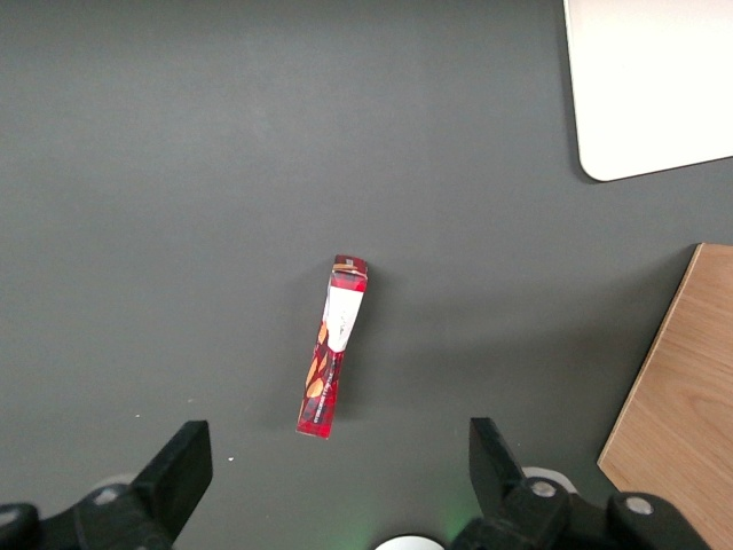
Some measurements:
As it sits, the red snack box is 11 centimetres tall.
